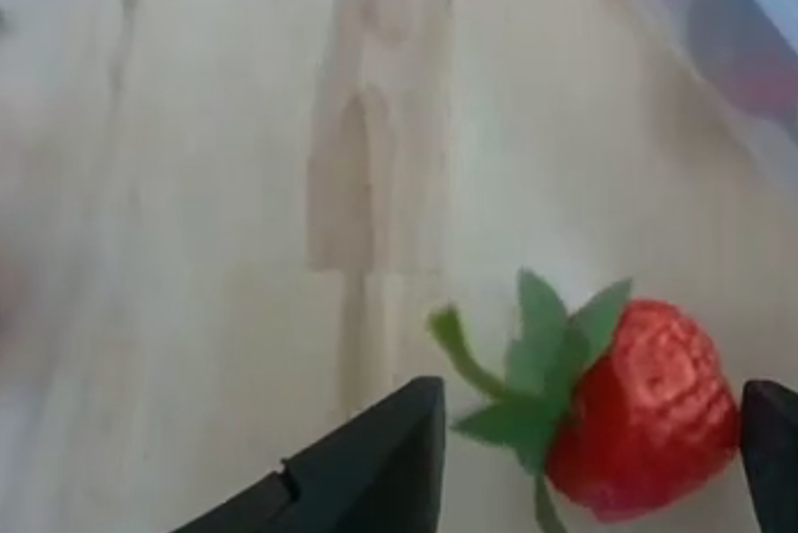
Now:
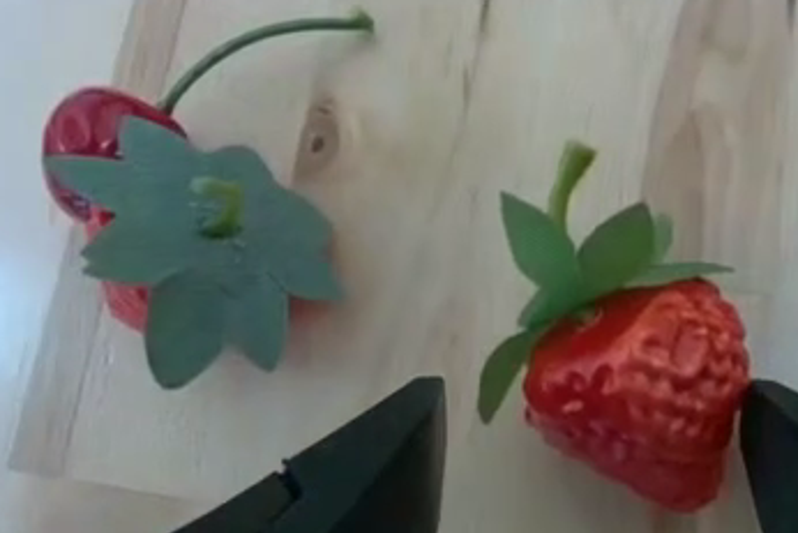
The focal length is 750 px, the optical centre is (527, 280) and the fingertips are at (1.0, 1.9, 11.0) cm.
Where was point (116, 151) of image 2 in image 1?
out of view
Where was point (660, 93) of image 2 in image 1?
[323, 77]
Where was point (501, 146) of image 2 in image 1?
[160, 139]
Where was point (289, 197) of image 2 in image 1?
out of view
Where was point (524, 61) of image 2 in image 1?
[178, 47]
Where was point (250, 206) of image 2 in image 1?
out of view
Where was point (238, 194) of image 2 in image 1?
out of view
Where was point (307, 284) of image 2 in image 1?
out of view
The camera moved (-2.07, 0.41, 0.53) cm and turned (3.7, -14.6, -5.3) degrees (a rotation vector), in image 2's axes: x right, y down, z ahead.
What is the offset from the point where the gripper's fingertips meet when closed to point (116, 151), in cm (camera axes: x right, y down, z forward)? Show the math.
Match in image 1: out of view, so can't triangulate
Estimated depth ~ 11.6 cm
Right of the camera = (x - centre x) * depth / focal length = (116 - 527) * 11.6 / 750 = -6.4 cm
Down from the camera = (y - centre y) * depth / focal length = (151 - 280) * 11.6 / 750 = -2.0 cm
Offset = (right, down, depth) - fingertips = (-6.4, -2.0, 11.6) - (1.0, 1.9, 11.0) = (-7.4, -3.9, 0.6) cm
Between the fingers? no
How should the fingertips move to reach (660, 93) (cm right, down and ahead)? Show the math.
Match in image 1: (323, 77)
Lens distortion: small
Corrected for the turn = (323, 77) rotated by (-3.7, 14.6, 5.3) degrees = (537, 125)
Disparity in x = 537 - 660 = -123 px
Pixels from centre = 537 - 527 = 10 px
Depth = (focal length * move right - pixels from centre * move ahead) / disparity = (750 * (-2.07) - 10 * 0.53) / (-123) = (-1552.5 - 5.3) / (-123) = -1557.8 / (-123) = 12.7 cm
Right of the camera = (x - centre x) * depth / focal length = (660 - 527) * 12.7 / 750 = 2.3 cm
Down from the camera = (y - centre y) * depth / focal length = (93 - 280) * 12.7 / 750 = -3.2 cm
Offset = (right, down, depth) - fingertips = (2.3, -3.2, 12.7) - (1.0, 1.9, 11.0) = (1.3, -5.1, 1.7) cm
Between the fingers? no
